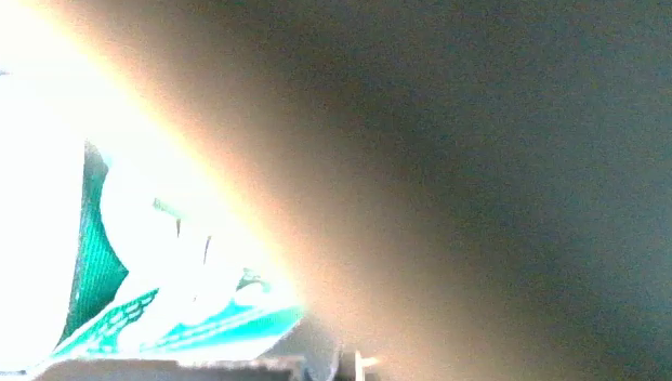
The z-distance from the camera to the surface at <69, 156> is 0.110 metres.
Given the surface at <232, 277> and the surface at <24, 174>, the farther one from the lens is the surface at <232, 277>.
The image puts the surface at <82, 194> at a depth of 0.112 metres.
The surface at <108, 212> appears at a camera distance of 0.113 metres.
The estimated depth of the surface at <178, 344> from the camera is 0.139 metres.
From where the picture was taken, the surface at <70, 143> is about 0.110 metres away.
